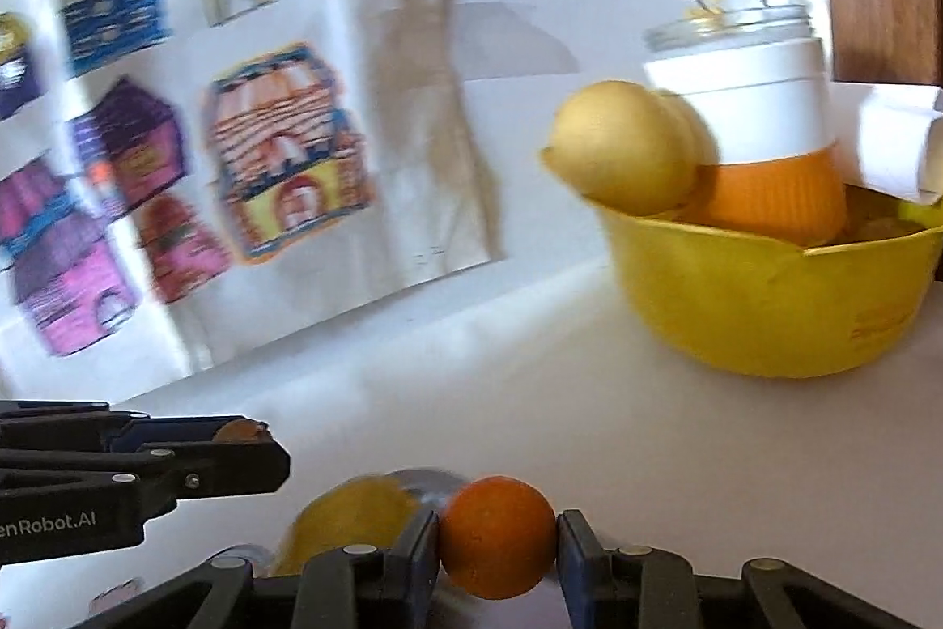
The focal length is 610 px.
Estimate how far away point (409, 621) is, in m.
0.10
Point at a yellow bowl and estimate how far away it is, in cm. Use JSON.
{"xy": [744, 303], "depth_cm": 22.1}
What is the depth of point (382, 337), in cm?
36.3
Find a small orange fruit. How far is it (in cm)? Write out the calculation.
Location: (497, 529)
Opposite edges: (497, 476), (497, 599)
Size in pixels = 599 - 476 = 123 px
Actual size ≈ 3.0 cm
Distance = focal length · actual size / size in pixels = 610 · 3.0 / 123 = 14.9 cm
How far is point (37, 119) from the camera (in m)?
0.22
